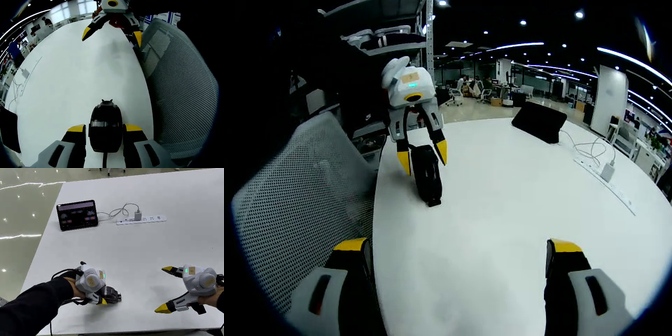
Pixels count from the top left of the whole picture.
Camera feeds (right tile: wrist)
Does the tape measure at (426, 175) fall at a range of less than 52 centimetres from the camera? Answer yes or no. yes
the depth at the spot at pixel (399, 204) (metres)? 0.267 metres
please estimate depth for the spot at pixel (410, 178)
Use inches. 13.1 inches
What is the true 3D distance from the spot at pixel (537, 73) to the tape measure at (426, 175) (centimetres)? 677.8 centimetres
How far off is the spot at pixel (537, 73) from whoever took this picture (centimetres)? 440.2 centimetres
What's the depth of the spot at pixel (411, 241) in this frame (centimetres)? 20.4 centimetres
